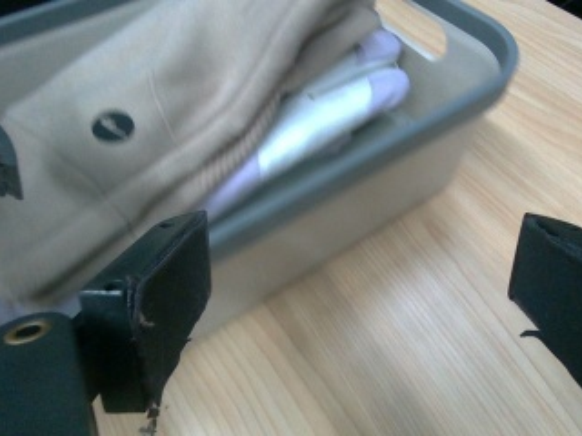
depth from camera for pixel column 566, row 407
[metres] Around 0.171 m.
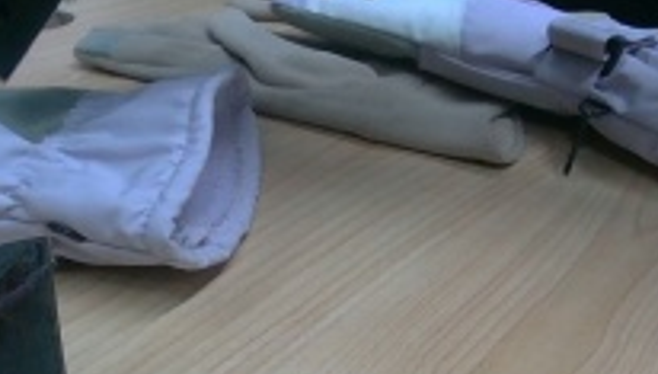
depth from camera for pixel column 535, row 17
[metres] Around 0.321 m.
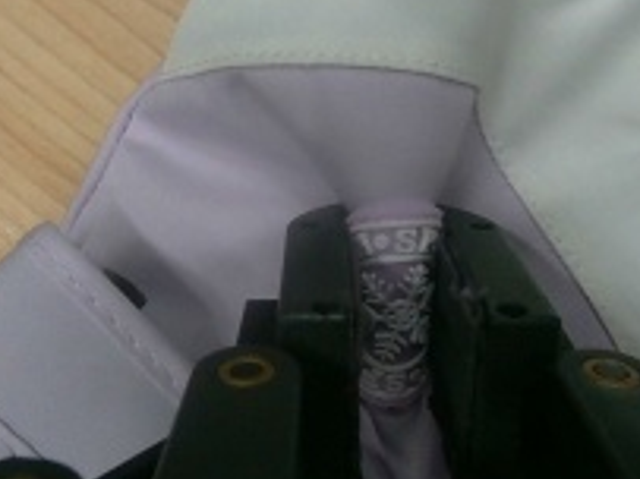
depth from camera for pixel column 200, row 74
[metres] Around 0.106 m.
